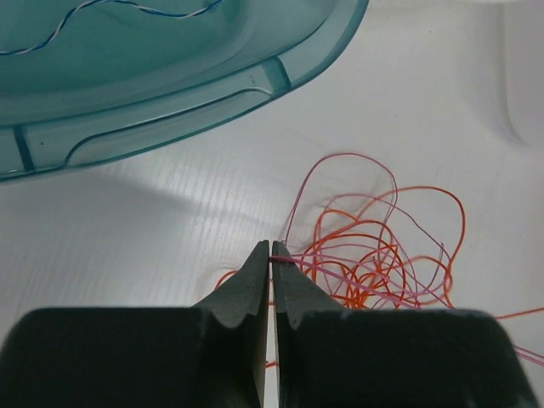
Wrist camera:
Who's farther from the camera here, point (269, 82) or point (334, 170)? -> point (334, 170)
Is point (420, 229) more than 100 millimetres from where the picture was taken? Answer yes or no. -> yes
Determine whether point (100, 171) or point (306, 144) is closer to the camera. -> point (100, 171)
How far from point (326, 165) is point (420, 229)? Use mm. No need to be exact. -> 126
